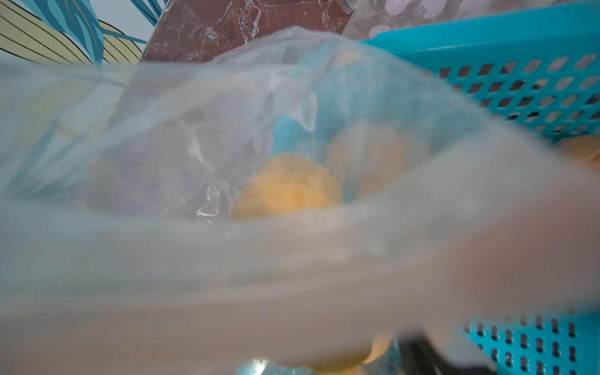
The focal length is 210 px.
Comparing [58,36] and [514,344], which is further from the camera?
[58,36]

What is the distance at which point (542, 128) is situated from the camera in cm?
15.4

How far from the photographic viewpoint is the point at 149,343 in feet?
0.220

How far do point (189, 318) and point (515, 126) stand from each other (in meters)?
0.240

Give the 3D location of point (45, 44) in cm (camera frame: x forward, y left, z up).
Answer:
(35.2, 41.9, 21.9)

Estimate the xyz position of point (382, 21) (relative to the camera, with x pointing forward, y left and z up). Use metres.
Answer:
(0.240, -0.100, 0.174)

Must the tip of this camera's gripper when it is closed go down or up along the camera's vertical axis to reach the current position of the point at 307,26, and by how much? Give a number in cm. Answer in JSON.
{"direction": "up", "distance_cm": 24.7}

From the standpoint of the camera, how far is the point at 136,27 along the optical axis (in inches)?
17.27

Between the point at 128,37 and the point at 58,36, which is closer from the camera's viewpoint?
the point at 58,36

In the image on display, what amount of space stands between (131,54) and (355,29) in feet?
1.562

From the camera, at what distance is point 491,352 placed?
0.168 m

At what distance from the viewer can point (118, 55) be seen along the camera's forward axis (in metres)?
0.434

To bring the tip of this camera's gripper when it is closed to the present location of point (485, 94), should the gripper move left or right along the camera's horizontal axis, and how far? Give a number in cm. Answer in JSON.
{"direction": "right", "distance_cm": 12.7}

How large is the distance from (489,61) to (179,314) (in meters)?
0.198

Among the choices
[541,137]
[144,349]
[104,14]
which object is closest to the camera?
[144,349]

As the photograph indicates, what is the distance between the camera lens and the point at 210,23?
0.347 meters

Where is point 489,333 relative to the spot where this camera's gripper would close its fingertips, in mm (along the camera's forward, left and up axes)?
(75, -156, -61)

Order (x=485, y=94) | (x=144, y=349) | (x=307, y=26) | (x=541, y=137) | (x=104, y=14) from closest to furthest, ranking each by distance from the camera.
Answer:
(x=144, y=349) < (x=485, y=94) < (x=541, y=137) < (x=307, y=26) < (x=104, y=14)

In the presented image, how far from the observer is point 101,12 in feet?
1.274

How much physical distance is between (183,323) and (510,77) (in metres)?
0.213

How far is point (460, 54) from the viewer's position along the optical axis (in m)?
0.122

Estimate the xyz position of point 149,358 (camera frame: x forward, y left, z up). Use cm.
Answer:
(6.5, 4.5, -5.0)

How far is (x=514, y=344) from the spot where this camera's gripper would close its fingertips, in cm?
19.6

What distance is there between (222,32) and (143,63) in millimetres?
175

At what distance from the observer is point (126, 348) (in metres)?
0.199

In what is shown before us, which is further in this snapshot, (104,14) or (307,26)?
(104,14)
